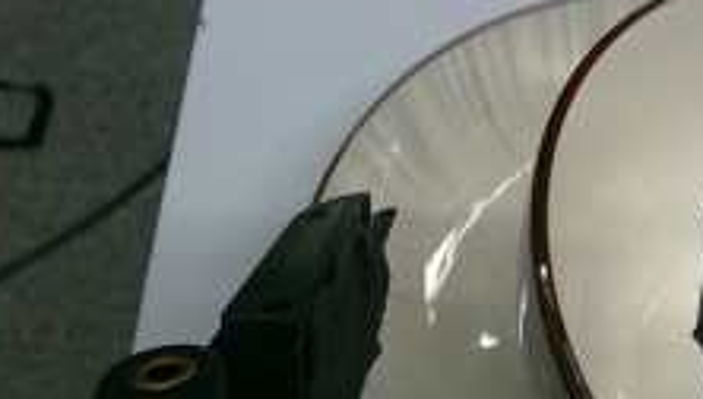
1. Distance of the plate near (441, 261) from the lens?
6.1 inches.
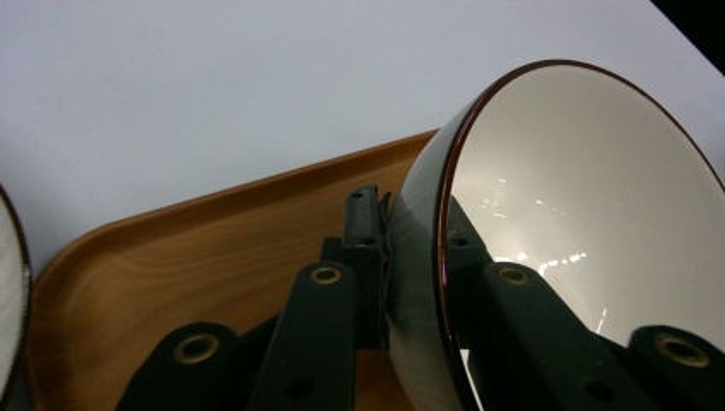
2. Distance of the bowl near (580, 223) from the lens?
5.2 inches.
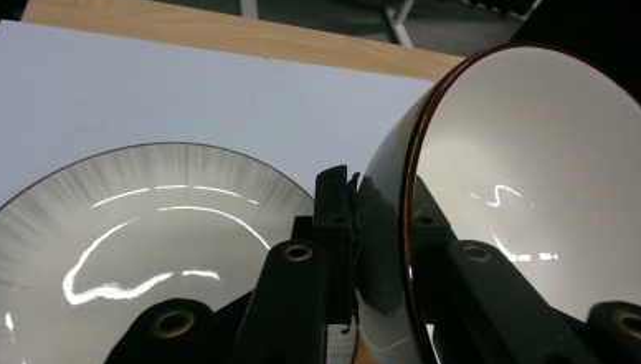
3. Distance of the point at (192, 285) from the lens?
7.9 inches.
